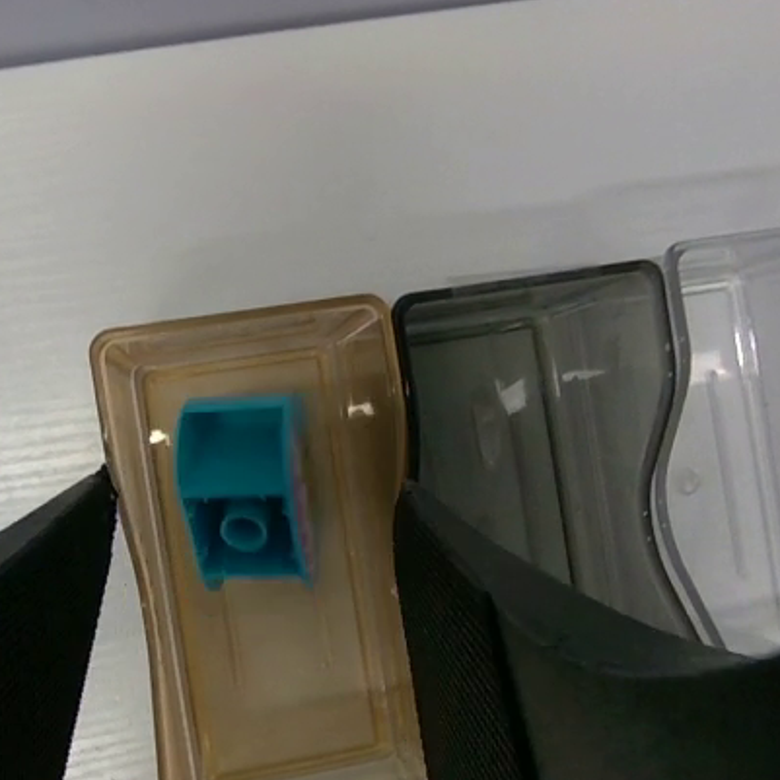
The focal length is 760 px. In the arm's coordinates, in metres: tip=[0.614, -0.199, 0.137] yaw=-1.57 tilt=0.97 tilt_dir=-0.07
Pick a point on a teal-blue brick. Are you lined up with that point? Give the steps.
Teal-blue brick: at (242, 489)
Going straight down, the gripper lands at: (234, 483)
Gap right in the picture ~ 0.002 m
Gap up in the picture ~ -0.002 m
Picture right, in the arm's axes = (cos(yaw), sin(yaw)) = (cos(-1.57), sin(-1.57)) = (0.001, -1.000)
Picture up, in the arm's axes = (-sin(yaw), cos(yaw)) = (1.000, 0.001)
Move = gap right * picture right + gap up * picture up = 0.002 * (0.001, -1.000) + (-0.002) * (1.000, 0.001) = (-0.002, -0.002) m
Goal = tip + move = (0.614, -0.199) + (-0.002, -0.002) = (0.612, -0.201) m
Length of the move = sqrt((-0.002)**2 + (-0.002)**2) = 0.003 m
Lined up (within 0.02 m)? 0.003 < 0.02, so yes
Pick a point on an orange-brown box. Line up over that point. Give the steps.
Orange-brown box: at (283, 709)
Going straight down, the gripper lands at: (234, 483)
Gap right in the picture ~ 0.020 m
Gap up in the picture ~ -0.079 m
Picture right, in the arm's axes = (cos(yaw), sin(yaw)) = (cos(-1.57), sin(-1.57)) = (0.001, -1.000)
Picture up, in the arm's axes = (-sin(yaw), cos(yaw)) = (1.000, 0.001)
Move = gap right * picture right + gap up * picture up = 0.020 * (0.001, -1.000) + (-0.079) * (1.000, 0.001) = (-0.079, -0.020) m
Goal = tip + move = (0.614, -0.199) + (-0.079, -0.020) = (0.535, -0.219) m
Length of the move = sqrt((-0.079)**2 + (-0.020)**2) = 0.081 m
Already lined up (within 0.02 m)? 0.081 >= 0.02, so no
